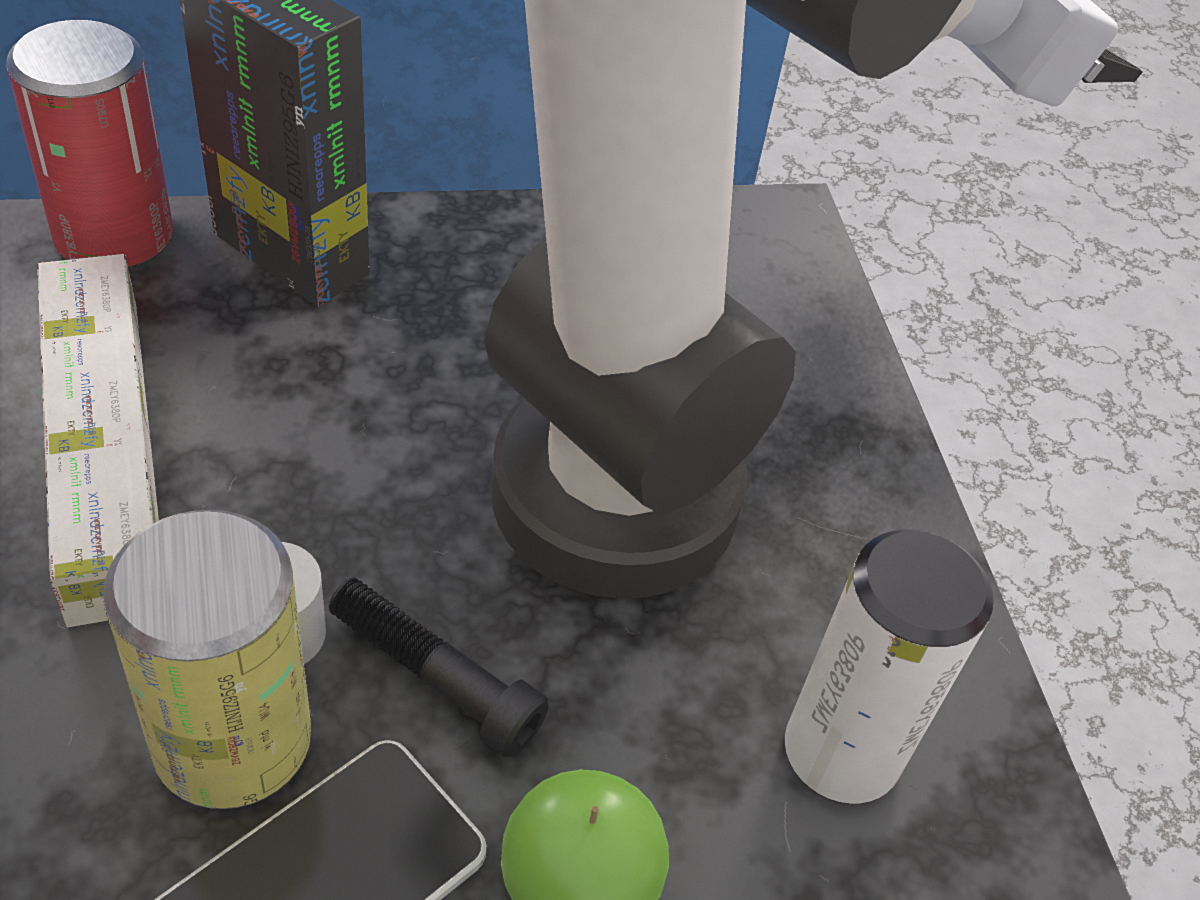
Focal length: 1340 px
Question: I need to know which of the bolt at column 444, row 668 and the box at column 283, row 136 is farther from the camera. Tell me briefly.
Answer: I'd go with the box.

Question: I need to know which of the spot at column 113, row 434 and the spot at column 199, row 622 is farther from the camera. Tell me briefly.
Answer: I'd go with the spot at column 113, row 434.

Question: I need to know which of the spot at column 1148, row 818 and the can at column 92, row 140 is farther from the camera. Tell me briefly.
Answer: I'd go with the spot at column 1148, row 818.

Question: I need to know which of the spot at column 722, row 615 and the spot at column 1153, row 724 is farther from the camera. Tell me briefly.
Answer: I'd go with the spot at column 1153, row 724.

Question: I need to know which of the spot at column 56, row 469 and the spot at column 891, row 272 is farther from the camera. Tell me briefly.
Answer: I'd go with the spot at column 891, row 272.

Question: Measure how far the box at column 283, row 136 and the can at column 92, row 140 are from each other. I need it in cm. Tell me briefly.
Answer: It comes to 9.9cm.

